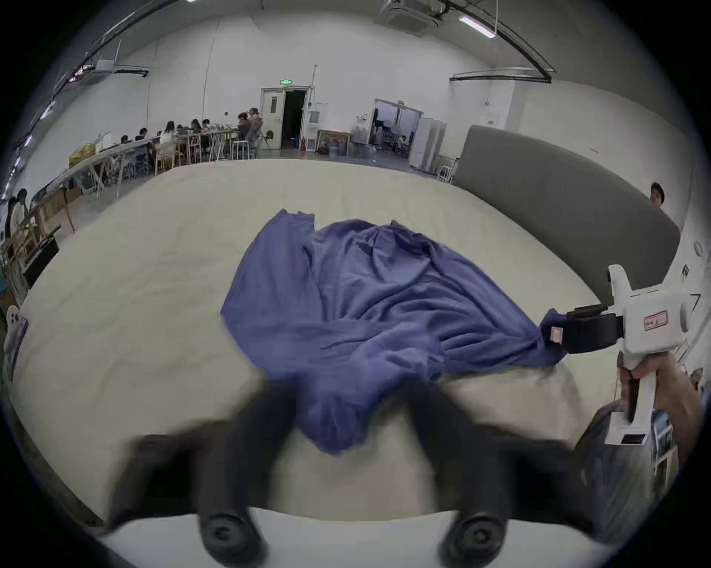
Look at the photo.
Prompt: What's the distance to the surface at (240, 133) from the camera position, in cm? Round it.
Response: 353 centimeters

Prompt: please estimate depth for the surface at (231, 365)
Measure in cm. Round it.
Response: 16 centimeters

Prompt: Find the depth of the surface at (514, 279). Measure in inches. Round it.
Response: 15 inches

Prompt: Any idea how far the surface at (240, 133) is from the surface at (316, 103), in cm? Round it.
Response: 290 centimeters

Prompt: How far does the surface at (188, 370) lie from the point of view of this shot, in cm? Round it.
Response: 14 centimeters

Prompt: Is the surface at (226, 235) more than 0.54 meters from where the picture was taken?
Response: No

